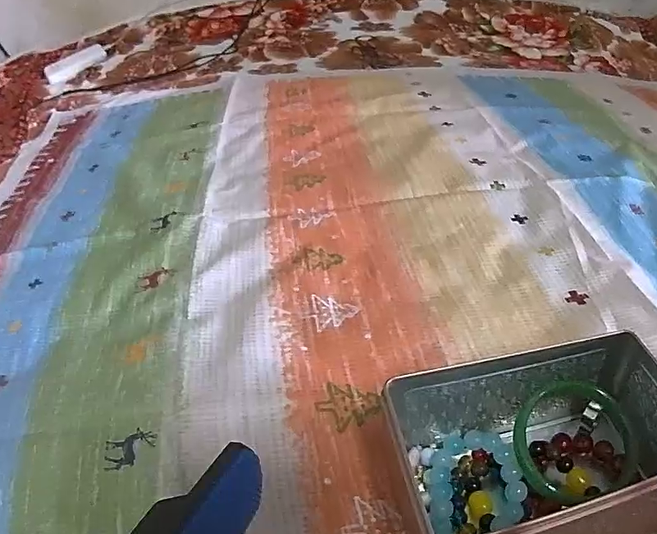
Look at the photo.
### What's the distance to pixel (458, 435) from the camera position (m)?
roughly 0.259 meters

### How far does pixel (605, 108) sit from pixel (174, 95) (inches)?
roughly 27.6 inches

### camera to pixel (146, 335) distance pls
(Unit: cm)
roughly 35.3 centimeters

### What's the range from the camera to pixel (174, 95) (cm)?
roughly 77.7 centimeters

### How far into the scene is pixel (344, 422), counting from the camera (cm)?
roughly 28.6 centimeters

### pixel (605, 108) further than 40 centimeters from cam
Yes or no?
yes

